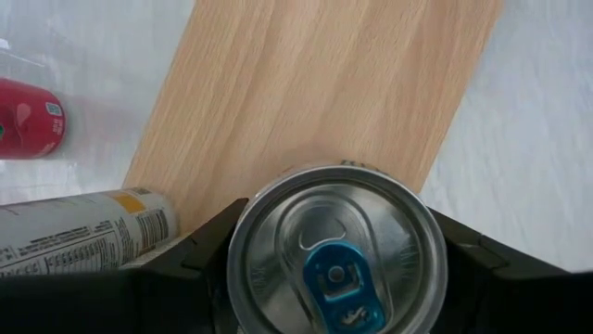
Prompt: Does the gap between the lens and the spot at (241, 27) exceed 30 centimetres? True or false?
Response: False

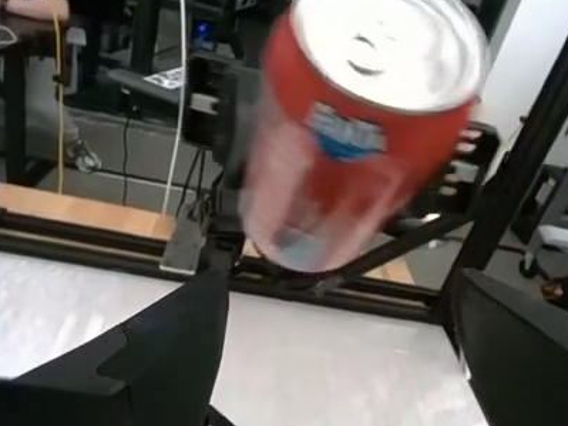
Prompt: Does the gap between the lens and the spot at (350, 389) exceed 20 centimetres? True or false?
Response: True

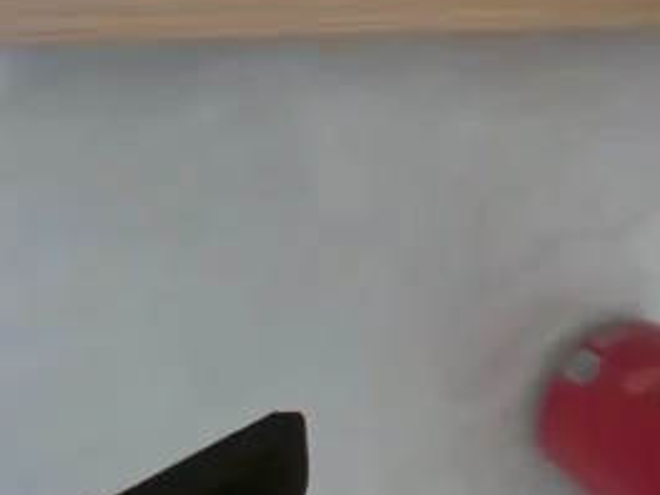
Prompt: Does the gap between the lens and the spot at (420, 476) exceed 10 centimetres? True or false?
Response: True

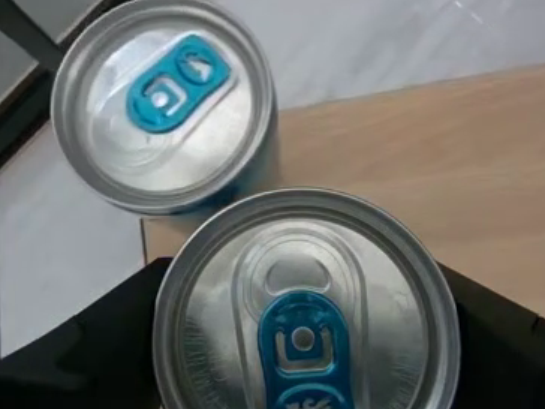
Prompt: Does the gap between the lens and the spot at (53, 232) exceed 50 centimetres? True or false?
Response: False

